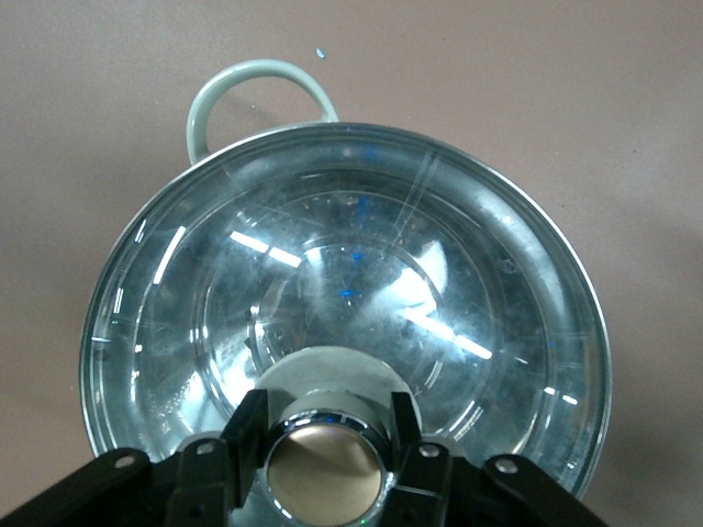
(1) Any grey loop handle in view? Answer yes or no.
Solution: Yes
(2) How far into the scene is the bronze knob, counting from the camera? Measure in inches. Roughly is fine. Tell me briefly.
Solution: Close to 5 inches.
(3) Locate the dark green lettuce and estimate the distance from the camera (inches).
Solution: I can't spot any dark green lettuce.
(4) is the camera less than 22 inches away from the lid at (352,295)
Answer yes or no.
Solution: Yes
